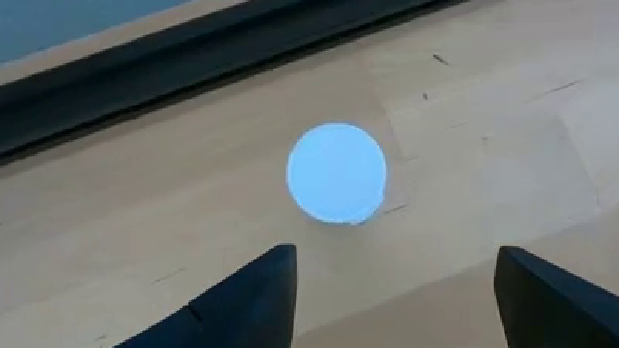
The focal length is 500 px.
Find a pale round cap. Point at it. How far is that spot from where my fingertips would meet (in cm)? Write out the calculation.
Where the fingertips would meet: at (397, 276), depth ≈ 11.0 cm
Pale round cap: at (337, 173), depth ≈ 13.0 cm
Ahead = object depth - fingertip depth = 13.0 - 11.0 = 2.0 cm
Right of the fingertips ≈ -1.4 cm
Down from the fingertips ≈ -2.3 cm
Total distance = sqrt(ahead^2 + right^2 + down^2) = sqrt(2.0^2 + (-1.4)^2 + (-2.3)^2) = 3.4 cm
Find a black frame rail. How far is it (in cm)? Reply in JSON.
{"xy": [162, 54], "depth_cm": 17.8}
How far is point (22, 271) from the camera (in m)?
0.182
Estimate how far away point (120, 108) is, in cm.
17.9
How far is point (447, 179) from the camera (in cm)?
19.6
